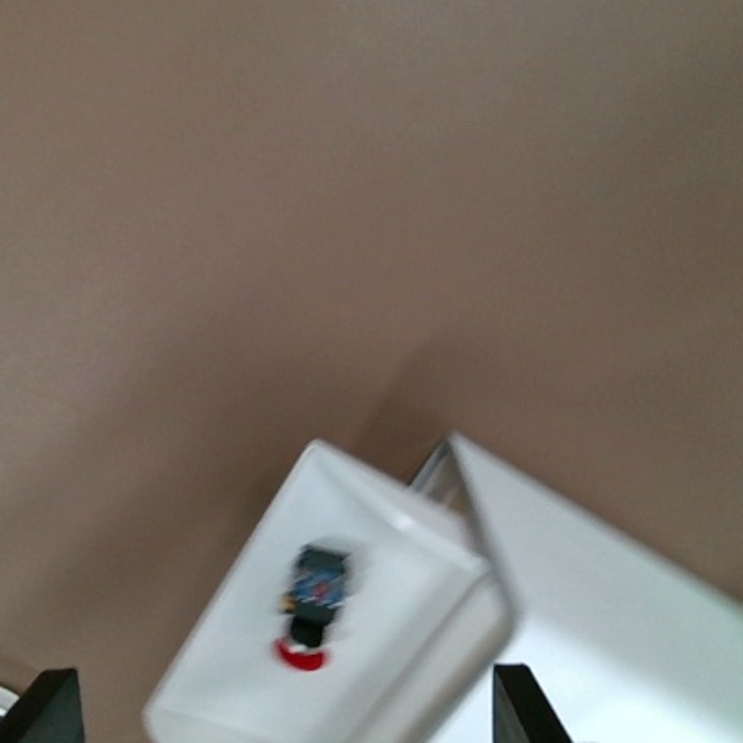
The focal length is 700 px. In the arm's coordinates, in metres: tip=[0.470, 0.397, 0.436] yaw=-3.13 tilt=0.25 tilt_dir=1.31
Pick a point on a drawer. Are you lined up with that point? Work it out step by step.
Drawer: pixel (214, 740)
Going straight down, the gripper lands at: (349, 312)
Offset right in the image ~ -0.095 m
Offset up in the image ~ -0.289 m
Image right, in the arm's axes = (cos(yaw), sin(yaw)) = (cos(-3.13), sin(-3.13)) = (-1.000, -0.012)
Image up, in the arm's axes = (-sin(yaw), cos(yaw)) = (0.012, -1.000)
Move = offset right * image right + offset up * image up = -0.095 * (-1.000, -0.012) + (-0.289) * (0.012, -1.000) = (0.092, 0.290) m
Target = tip + move = (0.470, 0.397) + (0.092, 0.290) = (0.562, 0.687) m
Length of the move = sqrt(0.092**2 + 0.290**2) = 0.304 m
Lined up (within 0.02 m)? 0.304 >= 0.02, so no
